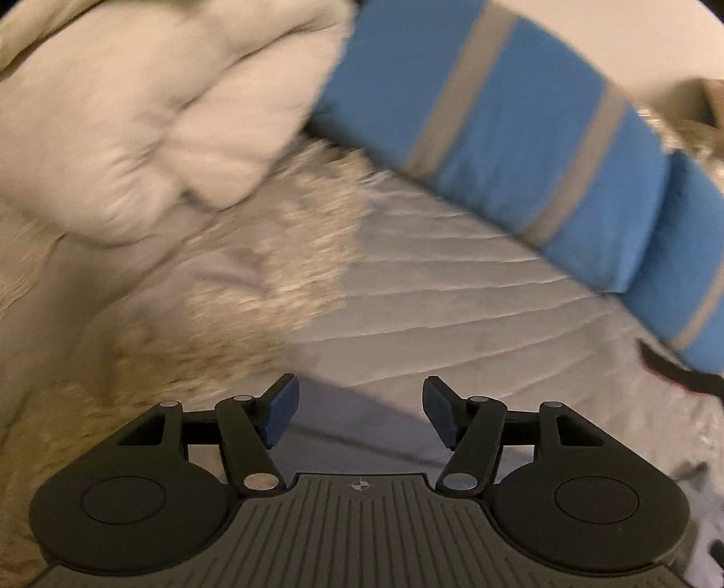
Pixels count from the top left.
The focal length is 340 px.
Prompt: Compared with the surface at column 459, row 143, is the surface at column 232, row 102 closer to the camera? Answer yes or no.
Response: Yes.

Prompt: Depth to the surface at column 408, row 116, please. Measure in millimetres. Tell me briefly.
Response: 406 millimeters or so.

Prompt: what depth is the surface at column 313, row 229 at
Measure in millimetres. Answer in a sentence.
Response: The surface at column 313, row 229 sits about 340 millimeters away.

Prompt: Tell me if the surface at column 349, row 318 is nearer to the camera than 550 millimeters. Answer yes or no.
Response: Yes.

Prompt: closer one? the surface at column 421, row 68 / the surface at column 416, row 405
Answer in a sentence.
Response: The nearer one is the surface at column 416, row 405.

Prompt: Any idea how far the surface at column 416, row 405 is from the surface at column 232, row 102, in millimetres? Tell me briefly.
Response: Approximately 338 millimeters.

